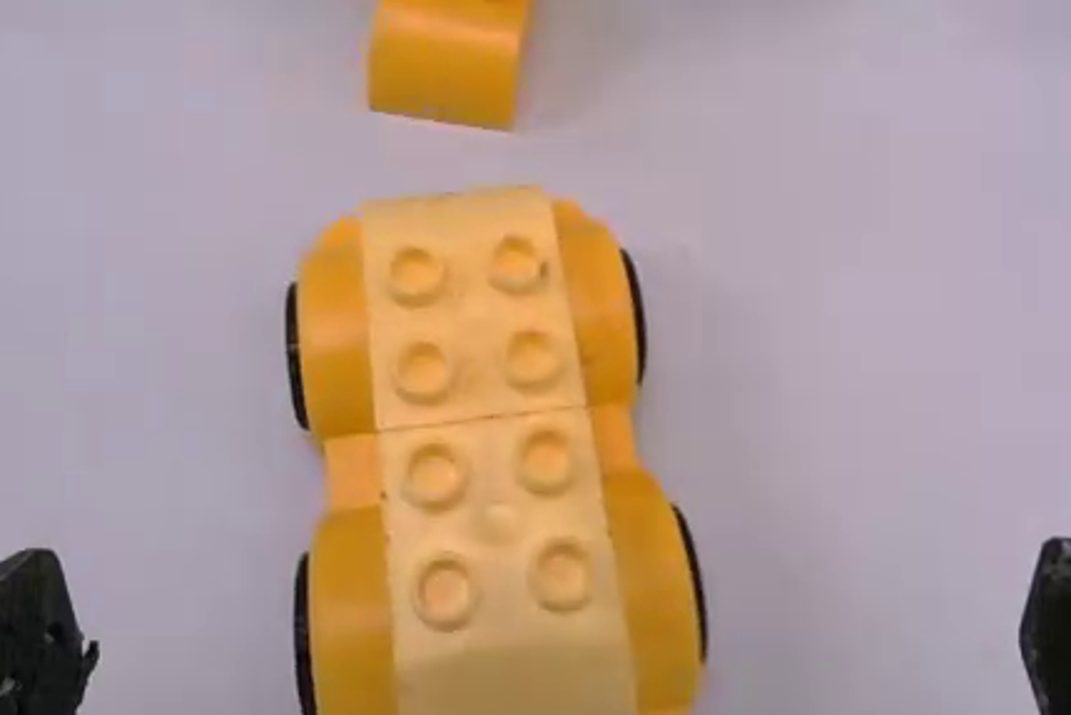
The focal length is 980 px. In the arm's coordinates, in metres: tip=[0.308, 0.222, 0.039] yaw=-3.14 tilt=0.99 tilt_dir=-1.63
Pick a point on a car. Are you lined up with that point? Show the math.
Car: pixel (494, 492)
Spot straight below the gripper: (528, 666)
Offset right in the picture ≈ -0.005 m
Offset up in the picture ≈ 0.023 m
Picture right, in the arm's axes = (cos(yaw), sin(yaw)) = (cos(-3.14), sin(-3.14)) = (-1.000, -0.002)
Picture up, in the arm's axes = (-sin(yaw), cos(yaw)) = (0.002, -1.000)
Move = offset right * picture right + offset up * picture up = -0.005 * (-1.000, -0.002) + 0.023 * (0.002, -1.000) = (0.005, -0.023) m
New position = tip + move = (0.308, 0.222) + (0.005, -0.023) = (0.313, 0.199) m
Length of the move = sqrt(0.005^2 + (-0.023)^2) = 0.024 m
Lined up (within 0.02 m)? 0.024 >= 0.02, so no
